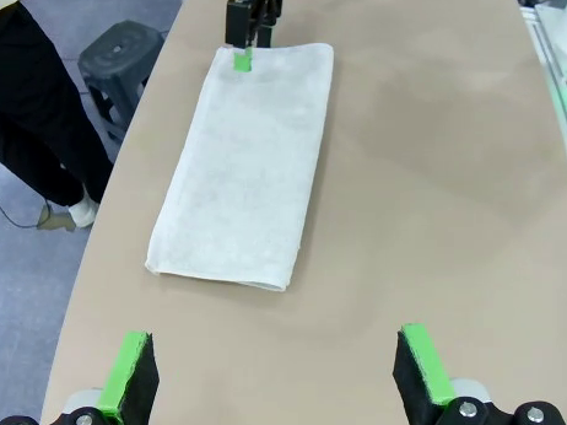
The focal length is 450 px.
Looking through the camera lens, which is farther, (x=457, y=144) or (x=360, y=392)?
(x=457, y=144)

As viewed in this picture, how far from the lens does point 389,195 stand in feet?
1.636

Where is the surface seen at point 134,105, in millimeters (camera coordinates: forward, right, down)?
(1472, -520, -377)

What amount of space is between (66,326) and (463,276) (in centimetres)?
44.8

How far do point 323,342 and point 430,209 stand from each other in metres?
0.191

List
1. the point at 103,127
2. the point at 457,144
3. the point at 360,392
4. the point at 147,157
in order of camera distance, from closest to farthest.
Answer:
the point at 360,392 < the point at 457,144 < the point at 147,157 < the point at 103,127

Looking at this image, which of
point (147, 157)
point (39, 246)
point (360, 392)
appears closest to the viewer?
point (360, 392)

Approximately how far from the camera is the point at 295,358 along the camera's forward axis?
1.394ft

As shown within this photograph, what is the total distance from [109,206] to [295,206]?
23.6 cm

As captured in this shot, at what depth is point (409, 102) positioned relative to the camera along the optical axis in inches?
22.07

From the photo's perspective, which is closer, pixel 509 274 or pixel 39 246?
pixel 509 274

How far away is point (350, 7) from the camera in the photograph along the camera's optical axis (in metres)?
0.669

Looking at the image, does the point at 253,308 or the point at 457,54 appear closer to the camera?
the point at 253,308

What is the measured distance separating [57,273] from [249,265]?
132.4 cm

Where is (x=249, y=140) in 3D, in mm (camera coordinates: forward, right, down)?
(553, -42, -90)

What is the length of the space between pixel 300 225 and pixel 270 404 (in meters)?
0.190

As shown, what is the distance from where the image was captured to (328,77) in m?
0.578

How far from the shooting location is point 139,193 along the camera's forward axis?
1.775ft

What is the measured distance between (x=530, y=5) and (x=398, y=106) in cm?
207.9

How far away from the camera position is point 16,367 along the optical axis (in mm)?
1345

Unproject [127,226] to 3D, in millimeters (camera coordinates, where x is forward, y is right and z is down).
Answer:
(520, -190, 17)

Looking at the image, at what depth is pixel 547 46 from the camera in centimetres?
77.6

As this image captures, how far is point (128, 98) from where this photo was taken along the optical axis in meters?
1.440
